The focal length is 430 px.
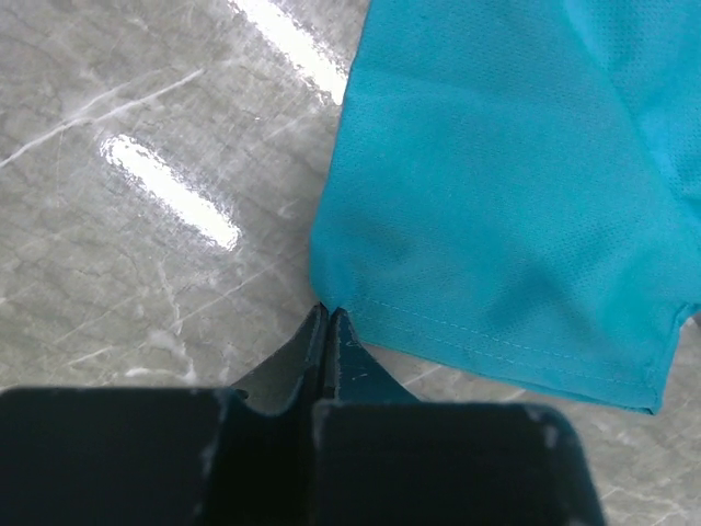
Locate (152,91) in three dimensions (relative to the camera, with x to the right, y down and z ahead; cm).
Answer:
(-5.9, -5.2, 12.8)

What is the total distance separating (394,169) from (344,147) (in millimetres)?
18

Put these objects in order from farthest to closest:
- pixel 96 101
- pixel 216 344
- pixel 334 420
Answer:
pixel 216 344 > pixel 96 101 > pixel 334 420

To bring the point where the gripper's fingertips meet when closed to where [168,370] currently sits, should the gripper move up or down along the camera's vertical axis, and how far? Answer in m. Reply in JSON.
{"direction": "down", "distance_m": 0.020}

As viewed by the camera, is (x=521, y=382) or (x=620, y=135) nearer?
(x=620, y=135)

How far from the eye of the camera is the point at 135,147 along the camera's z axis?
0.131 metres

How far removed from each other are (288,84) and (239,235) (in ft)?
0.164

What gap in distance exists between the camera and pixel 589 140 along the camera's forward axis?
138 millimetres

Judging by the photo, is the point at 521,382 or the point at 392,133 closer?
the point at 392,133

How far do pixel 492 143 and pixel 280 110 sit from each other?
68 mm

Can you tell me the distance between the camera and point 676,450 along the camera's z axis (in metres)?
0.188

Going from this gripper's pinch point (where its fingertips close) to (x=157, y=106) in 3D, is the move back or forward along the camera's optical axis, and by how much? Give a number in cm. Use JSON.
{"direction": "back", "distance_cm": 2.0}

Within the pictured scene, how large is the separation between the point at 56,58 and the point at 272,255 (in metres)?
0.085

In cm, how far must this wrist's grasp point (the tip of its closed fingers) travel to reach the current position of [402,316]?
2.6

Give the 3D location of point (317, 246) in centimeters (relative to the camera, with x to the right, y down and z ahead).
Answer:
(-1.1, -0.7, 14.5)

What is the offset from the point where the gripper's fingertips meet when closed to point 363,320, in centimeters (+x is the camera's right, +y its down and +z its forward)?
(1.1, 0.2, 0.4)

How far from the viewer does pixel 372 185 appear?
0.458 feet

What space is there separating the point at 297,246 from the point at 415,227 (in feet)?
0.132

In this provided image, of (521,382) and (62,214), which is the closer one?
(62,214)

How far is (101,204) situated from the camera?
135mm

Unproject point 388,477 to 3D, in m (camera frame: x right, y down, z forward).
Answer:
(0.003, 0.015, 0.030)

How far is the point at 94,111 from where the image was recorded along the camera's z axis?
5.02 inches

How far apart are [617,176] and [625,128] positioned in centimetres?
1.5

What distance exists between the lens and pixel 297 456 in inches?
2.05

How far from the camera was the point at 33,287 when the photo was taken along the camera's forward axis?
14.0cm

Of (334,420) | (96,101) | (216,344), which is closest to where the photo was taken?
(334,420)

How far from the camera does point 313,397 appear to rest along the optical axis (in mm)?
76
